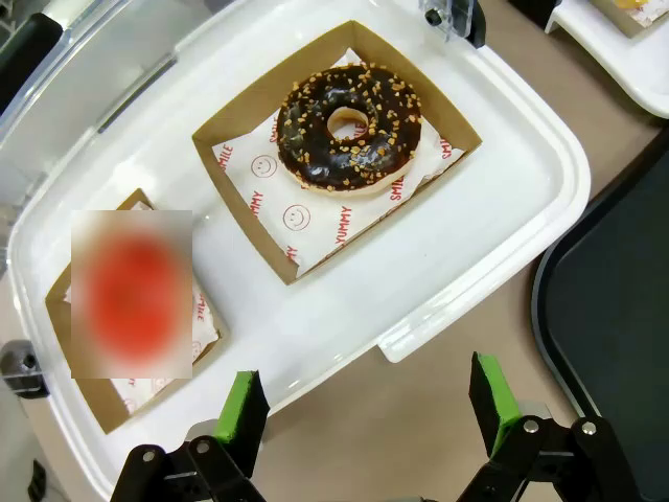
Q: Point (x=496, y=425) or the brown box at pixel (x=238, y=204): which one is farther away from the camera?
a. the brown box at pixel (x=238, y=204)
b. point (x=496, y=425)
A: a.
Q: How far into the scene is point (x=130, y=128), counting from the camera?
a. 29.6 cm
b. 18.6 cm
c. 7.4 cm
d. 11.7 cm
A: a.
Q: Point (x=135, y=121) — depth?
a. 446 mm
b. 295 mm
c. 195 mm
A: b.
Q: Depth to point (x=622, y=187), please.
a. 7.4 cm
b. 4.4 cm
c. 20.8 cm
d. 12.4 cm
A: c.
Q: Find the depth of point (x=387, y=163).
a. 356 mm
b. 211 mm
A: b.
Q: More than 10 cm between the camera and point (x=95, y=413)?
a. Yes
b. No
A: a.
